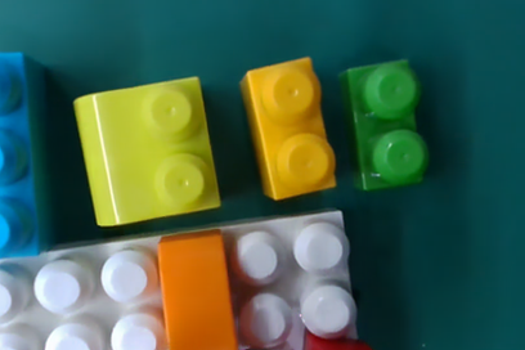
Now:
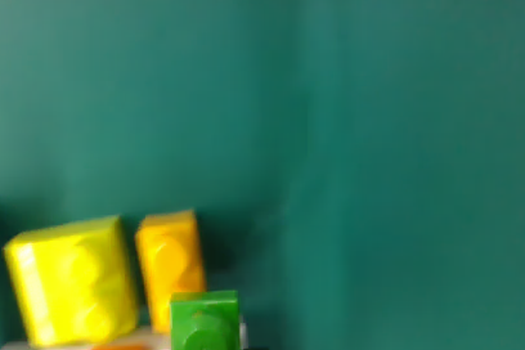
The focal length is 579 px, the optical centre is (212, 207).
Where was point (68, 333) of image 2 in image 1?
[144, 204]
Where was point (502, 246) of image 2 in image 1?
out of view
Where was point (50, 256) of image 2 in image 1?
[125, 111]
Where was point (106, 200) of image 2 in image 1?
[185, 65]
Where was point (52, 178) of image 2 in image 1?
[121, 42]
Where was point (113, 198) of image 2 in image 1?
[195, 64]
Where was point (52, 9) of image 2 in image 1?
out of view
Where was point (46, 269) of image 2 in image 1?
[120, 128]
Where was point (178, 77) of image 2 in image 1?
out of view
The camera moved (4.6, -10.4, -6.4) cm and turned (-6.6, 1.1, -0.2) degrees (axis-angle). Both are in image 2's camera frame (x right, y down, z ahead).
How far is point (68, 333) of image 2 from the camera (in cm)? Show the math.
Same point in image 1: (144, 204)
Lens distortion: small
Corrected for the turn = (144, 204) rotated by (6.6, -1.1, 0.2) degrees = (132, 137)
Disparity in y = 137 - 333 = -196 px
Pixels from centre = 137 - 207 = -70 px
Depth = (focal length · move down - pixels from centre · move ahead) / disparity = (579 · (-10.4) - (-70) · (-6.4)) / (-196) = (-6021.6 - 448) / (-196) = -6469.6 / (-196) = 33.0 cm
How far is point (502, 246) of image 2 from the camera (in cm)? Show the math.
Same point in image 1: out of view, so can't triangulate
Depth ≈ 38.3 cm
